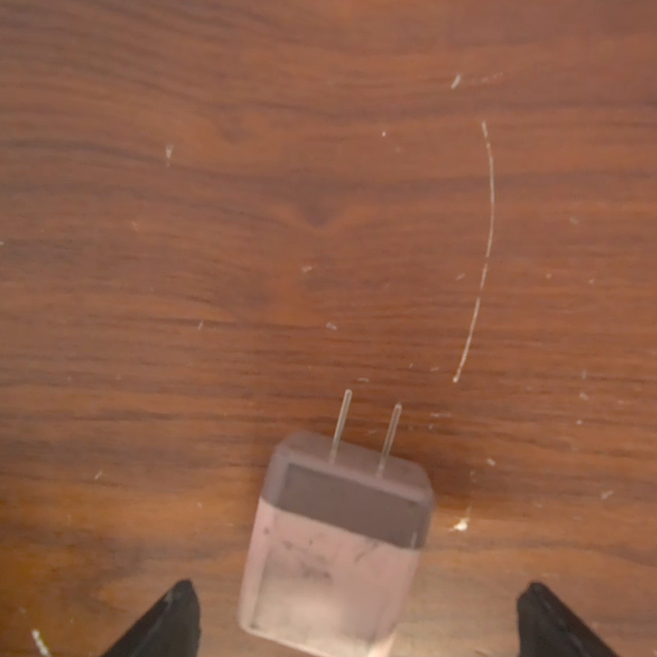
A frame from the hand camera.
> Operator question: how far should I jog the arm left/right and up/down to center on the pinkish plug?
Left 4 millimeters, then up 8 millimeters
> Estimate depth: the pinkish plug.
93 millimeters
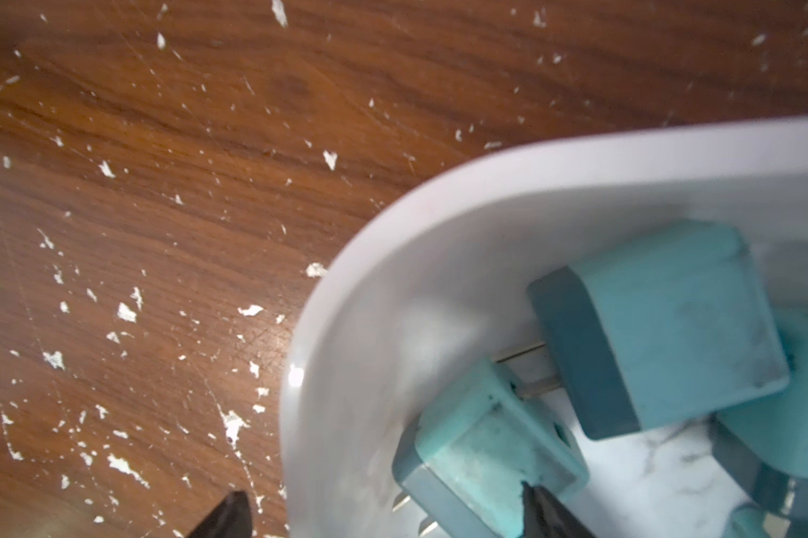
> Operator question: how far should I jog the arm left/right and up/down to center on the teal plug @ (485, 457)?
Right 34 millimeters, then up 6 millimeters
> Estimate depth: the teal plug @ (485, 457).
104 millimeters
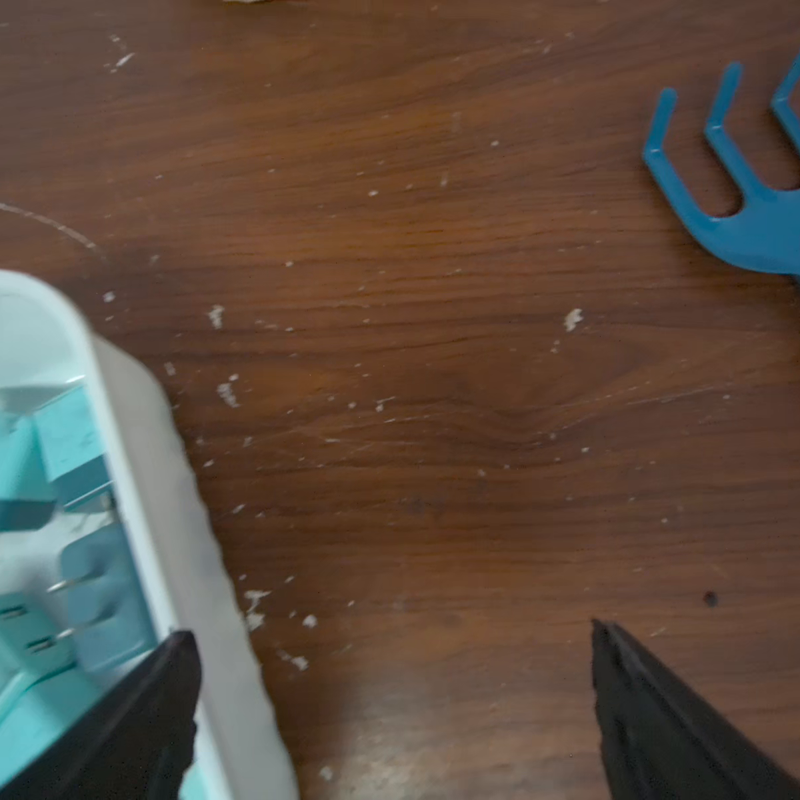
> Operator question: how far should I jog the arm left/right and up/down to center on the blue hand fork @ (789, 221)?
Right 177 millimeters, then up 67 millimeters
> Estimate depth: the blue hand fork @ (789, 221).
191 millimeters
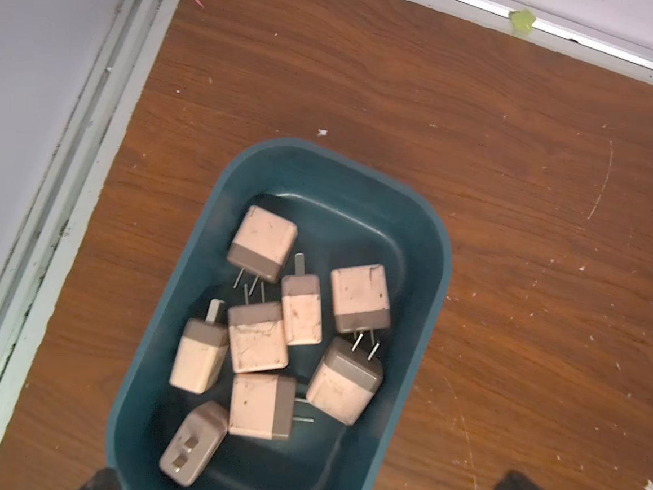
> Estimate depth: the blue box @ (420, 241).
280 millimeters
